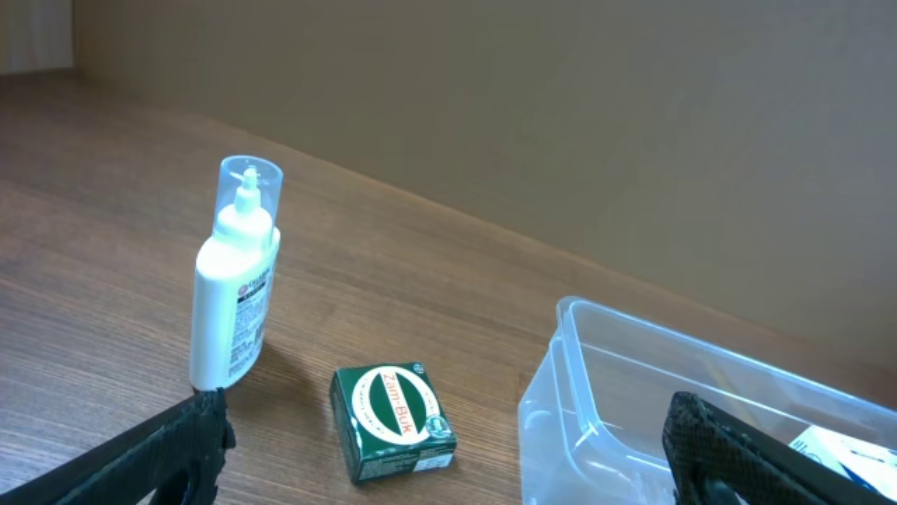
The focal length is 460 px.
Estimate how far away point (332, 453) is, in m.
0.265
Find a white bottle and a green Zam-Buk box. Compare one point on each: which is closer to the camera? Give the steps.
White bottle: pixel (238, 253), depth ≈ 23.0 cm
Green Zam-Buk box: pixel (397, 435), depth ≈ 25.9 cm
Comparison: 23.0 < 25.9
Answer: white bottle
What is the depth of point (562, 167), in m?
0.587
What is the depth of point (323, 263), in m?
0.422
